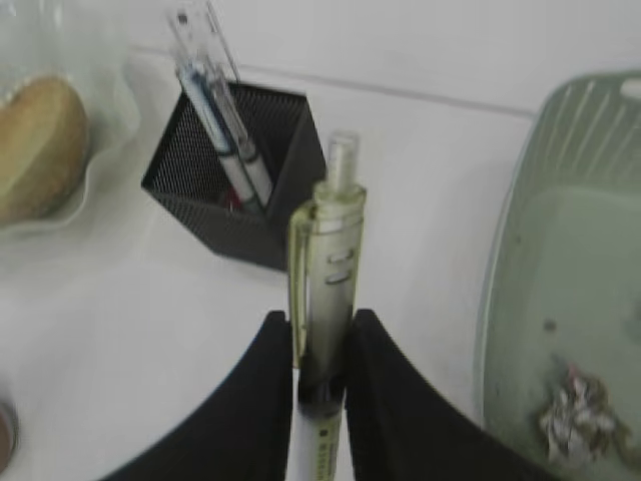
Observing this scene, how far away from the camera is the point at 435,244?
33.2cm

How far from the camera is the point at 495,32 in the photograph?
0.382 metres

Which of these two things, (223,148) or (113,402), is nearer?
(223,148)

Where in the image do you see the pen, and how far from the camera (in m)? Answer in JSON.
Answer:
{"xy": [332, 252], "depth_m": 0.098}

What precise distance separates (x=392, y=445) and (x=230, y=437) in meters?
0.022

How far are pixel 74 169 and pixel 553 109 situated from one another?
1.079ft

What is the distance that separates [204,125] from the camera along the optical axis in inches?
11.08

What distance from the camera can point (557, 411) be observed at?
0.884 feet

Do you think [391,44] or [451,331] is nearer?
[451,331]

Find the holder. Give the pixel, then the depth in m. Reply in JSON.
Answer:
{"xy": [296, 172], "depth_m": 0.273}

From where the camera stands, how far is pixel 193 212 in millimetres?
270

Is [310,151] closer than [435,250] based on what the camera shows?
Yes

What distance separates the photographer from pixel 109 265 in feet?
1.198

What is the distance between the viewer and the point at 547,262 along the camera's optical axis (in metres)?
0.313

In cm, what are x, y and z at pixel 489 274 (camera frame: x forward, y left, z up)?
(23.4, -7.9, -2.5)

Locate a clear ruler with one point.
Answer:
[205,30]

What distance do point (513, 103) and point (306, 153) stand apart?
173mm

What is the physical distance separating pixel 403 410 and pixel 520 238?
0.894 ft

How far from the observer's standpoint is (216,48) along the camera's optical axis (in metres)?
0.260

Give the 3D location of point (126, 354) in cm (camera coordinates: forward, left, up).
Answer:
(33.7, 13.3, -9.0)
